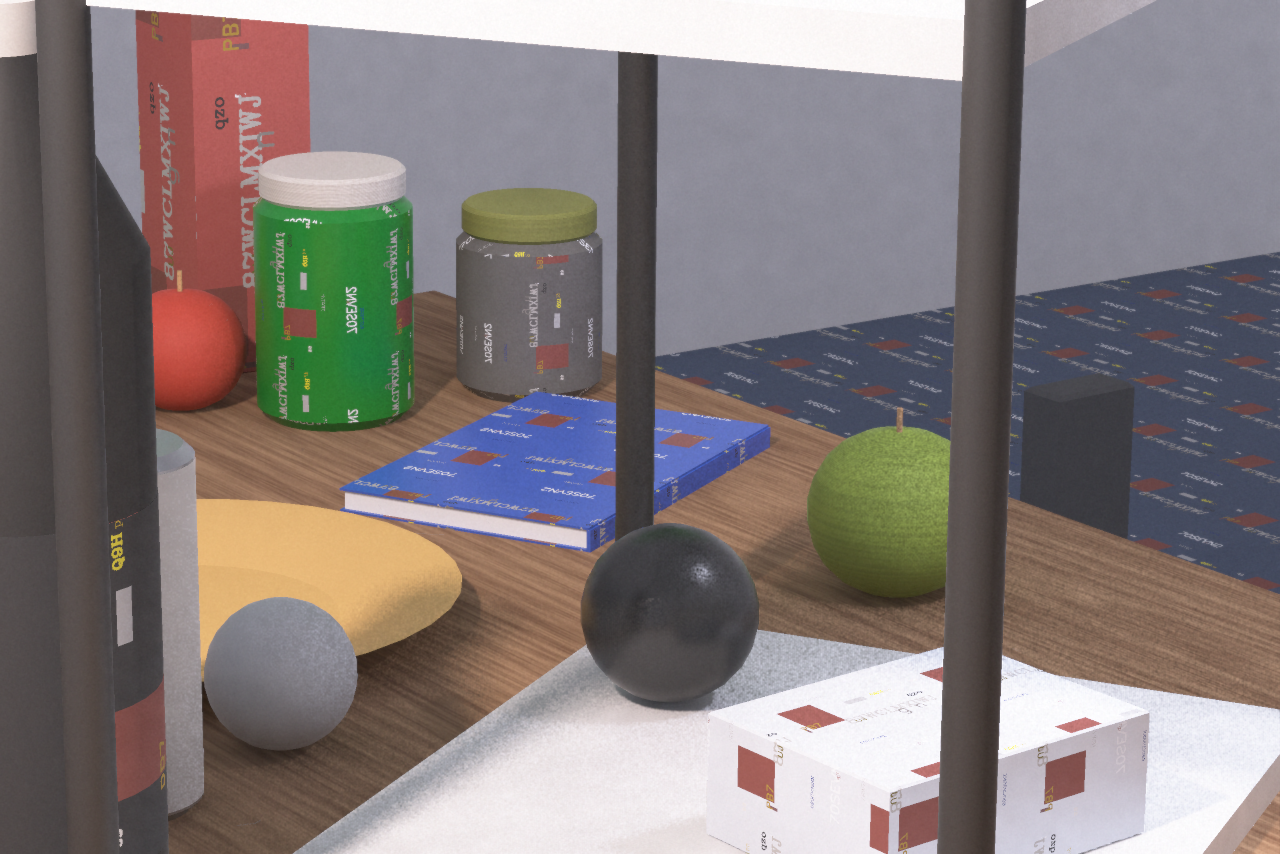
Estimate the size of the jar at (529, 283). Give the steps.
Physical span ≈ 10.6 cm
Edge pixels: (529, 188), (529, 394)
Apparent span = 394 - 188 = 206 px
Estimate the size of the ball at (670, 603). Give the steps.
Physical span ≈ 6.6 cm
Edge pixels: (670, 523), (670, 702)
Apparent span = 702 - 523 = 179 px
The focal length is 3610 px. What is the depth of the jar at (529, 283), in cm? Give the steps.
Distance = focal length * physical span / apparent span = 3610 * 10.6 / 206 = 185.8 cm
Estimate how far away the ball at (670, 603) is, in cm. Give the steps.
Distance = focal length * physical span / apparent span = 3610 * 6.6 / 179 = 133.1 cm
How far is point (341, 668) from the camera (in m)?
1.322
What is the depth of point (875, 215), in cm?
533.0
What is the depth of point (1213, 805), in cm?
125.4
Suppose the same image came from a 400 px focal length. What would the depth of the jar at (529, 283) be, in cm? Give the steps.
Distance = focal length * physical span / apparent span = 400 * 10.6 / 206 = 20.6 cm
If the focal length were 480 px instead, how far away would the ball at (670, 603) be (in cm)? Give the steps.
Distance = focal length * physical span / apparent span = 480 * 6.6 / 179 = 17.7 cm
